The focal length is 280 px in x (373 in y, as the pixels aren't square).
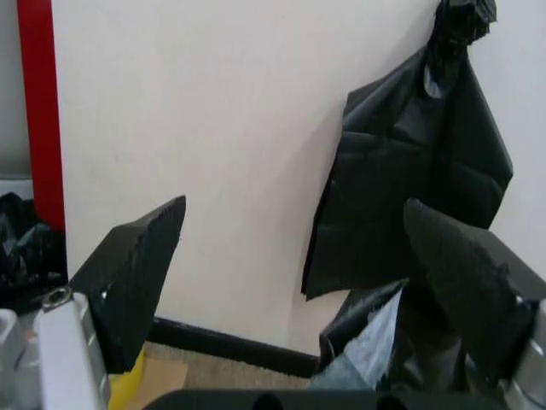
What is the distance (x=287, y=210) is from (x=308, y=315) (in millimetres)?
195

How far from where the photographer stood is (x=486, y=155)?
435mm

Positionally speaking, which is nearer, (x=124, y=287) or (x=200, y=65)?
(x=124, y=287)

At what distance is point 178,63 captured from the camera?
1.469 feet

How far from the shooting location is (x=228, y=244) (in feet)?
1.795

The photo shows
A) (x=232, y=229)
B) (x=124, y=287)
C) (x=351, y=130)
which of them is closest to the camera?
(x=124, y=287)

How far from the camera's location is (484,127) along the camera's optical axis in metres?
0.429

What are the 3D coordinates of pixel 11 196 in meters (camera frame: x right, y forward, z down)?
(-0.684, 0.703, -0.022)

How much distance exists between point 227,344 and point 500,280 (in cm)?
60.9

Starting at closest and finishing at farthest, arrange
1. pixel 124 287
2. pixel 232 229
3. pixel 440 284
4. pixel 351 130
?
pixel 124 287 → pixel 440 284 → pixel 351 130 → pixel 232 229

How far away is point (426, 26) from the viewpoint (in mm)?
426

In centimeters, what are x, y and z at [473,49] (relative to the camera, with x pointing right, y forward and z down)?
(31.8, 43.4, -18.9)

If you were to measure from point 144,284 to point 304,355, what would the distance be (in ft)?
1.982

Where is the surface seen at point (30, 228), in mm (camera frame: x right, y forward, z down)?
(-610, 676, 38)

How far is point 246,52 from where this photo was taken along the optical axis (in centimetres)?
44.1

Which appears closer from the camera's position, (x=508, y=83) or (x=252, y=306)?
(x=508, y=83)

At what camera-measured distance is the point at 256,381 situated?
0.608m

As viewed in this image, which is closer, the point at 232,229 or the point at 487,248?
the point at 487,248

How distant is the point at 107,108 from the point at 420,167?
53.9 centimetres

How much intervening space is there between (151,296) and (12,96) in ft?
2.765

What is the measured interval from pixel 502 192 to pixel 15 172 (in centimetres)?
109.7

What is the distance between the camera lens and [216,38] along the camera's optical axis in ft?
1.428

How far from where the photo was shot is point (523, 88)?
451 millimetres
